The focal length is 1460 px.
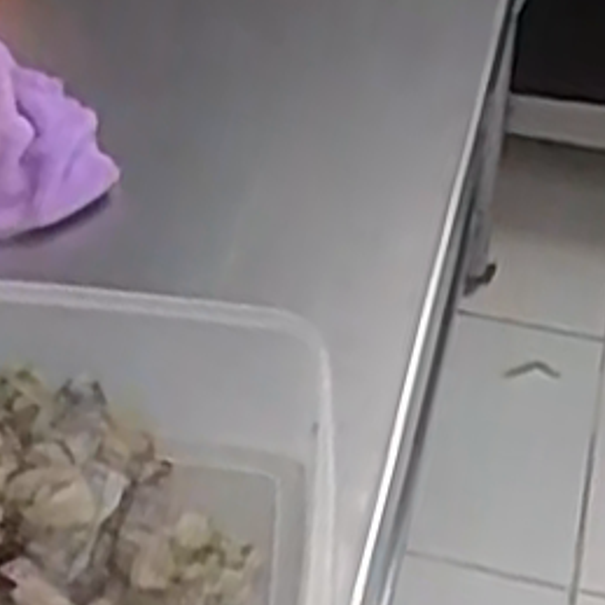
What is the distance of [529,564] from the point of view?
61.98 inches

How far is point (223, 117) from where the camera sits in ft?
2.727

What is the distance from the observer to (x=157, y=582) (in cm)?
59.0

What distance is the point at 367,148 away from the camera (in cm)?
80.7

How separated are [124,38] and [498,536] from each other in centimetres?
87.6

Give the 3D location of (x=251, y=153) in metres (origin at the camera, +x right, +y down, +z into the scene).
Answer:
(-0.029, -0.084, 0.825)

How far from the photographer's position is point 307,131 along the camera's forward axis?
0.819m

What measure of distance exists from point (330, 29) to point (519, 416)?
84.5 centimetres

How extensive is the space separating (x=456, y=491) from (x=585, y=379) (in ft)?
0.627

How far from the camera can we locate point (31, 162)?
697 mm

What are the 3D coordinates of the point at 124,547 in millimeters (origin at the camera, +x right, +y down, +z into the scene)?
(-72, 99, 605)

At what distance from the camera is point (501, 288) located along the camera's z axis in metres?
1.598

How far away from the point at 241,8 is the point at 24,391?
32.4 cm

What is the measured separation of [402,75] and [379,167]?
0.056 m

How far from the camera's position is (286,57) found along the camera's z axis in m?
0.841

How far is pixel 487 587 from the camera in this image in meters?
1.477

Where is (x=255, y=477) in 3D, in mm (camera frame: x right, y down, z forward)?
(-20, 74, 638)
